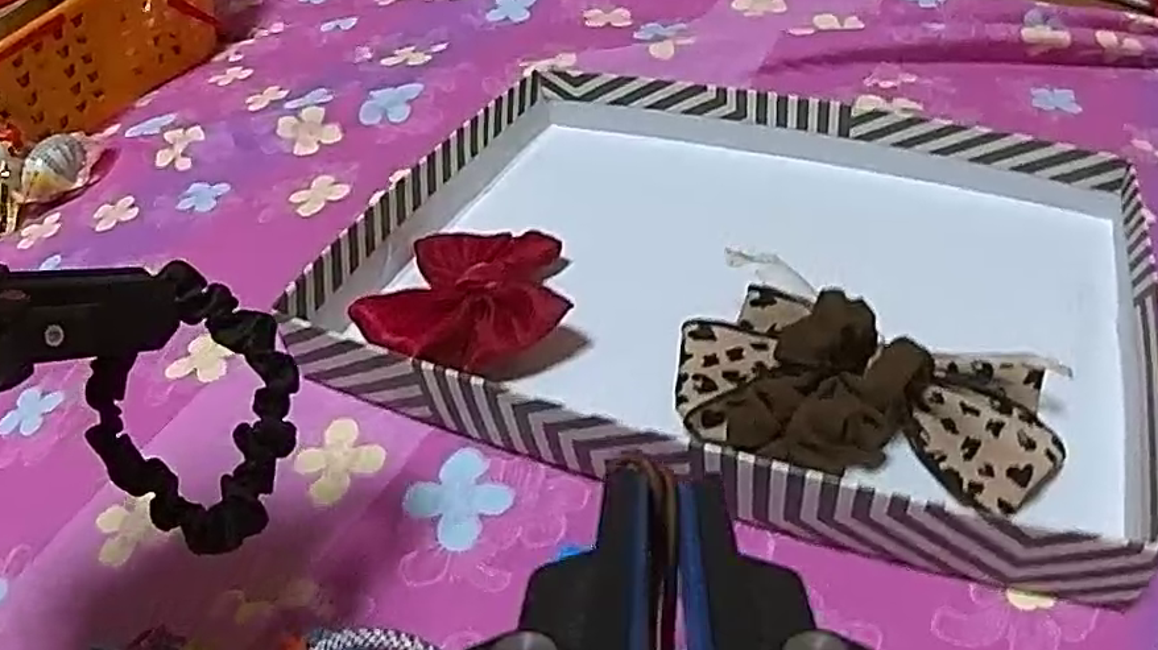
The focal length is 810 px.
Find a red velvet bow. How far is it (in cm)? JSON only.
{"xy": [475, 295], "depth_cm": 31.1}
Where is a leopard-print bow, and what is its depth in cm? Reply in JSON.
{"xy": [857, 394], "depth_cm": 25.1}
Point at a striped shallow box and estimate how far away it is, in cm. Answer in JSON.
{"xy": [950, 522], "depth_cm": 20.5}
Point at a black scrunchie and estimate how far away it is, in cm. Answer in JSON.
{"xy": [211, 414], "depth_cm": 30.1}
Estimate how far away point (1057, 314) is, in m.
0.308
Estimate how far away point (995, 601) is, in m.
0.216
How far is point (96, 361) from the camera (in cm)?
16.6
